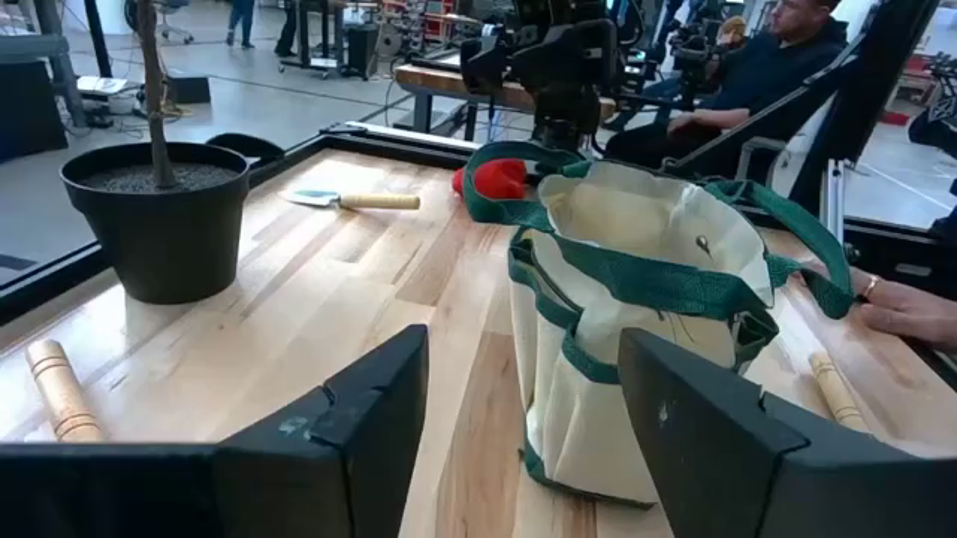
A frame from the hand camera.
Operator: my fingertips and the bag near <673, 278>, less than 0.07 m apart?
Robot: nope
